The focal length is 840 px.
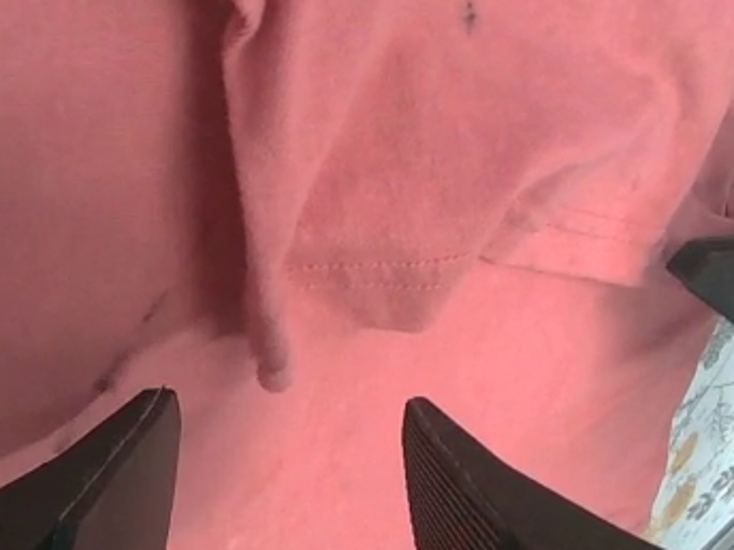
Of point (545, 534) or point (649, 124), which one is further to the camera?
point (649, 124)

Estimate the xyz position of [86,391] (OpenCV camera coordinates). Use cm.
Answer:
(-5.3, 2.2, 15.2)

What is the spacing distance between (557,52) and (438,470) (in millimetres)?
133

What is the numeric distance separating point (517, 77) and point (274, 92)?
7.7 cm

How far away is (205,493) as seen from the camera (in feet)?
0.606

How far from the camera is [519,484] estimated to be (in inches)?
3.96

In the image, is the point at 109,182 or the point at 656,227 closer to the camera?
the point at 109,182

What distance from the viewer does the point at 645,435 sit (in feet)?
1.134

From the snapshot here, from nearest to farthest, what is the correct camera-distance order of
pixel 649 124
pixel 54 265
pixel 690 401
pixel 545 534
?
pixel 545 534 → pixel 54 265 → pixel 649 124 → pixel 690 401

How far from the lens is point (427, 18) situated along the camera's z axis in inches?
6.95

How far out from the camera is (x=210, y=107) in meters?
0.149

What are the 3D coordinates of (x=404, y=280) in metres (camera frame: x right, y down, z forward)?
(0.007, 0.001, 0.172)

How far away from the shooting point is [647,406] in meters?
0.333

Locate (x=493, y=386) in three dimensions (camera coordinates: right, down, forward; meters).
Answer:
(0.037, 0.034, 0.253)

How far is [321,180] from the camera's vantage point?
161mm

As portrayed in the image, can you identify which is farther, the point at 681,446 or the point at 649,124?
the point at 681,446

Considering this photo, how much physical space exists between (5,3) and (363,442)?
0.459 feet

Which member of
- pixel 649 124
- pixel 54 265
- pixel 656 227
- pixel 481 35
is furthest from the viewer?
pixel 656 227

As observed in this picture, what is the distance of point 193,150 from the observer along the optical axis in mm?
149

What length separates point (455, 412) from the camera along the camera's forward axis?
0.800 feet

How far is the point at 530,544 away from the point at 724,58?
0.210 m

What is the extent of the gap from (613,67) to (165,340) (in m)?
0.140

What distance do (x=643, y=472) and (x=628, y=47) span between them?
19.7 cm
